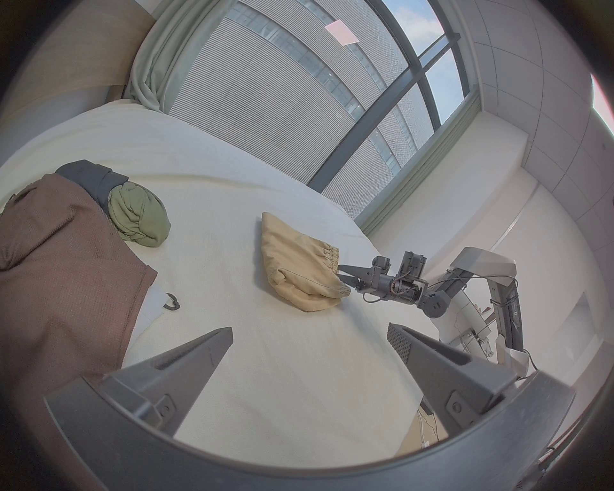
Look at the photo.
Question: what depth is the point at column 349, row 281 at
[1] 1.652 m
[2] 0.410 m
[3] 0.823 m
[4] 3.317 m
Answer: 2

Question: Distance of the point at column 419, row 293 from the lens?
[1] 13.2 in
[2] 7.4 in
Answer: 1

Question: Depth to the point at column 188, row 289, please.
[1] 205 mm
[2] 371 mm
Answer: 1

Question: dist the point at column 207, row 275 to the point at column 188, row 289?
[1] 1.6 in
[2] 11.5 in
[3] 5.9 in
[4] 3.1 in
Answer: 1

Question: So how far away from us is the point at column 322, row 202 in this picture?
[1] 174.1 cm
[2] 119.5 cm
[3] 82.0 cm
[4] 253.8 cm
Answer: 2

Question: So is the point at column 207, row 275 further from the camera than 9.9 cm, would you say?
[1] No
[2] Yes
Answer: 2

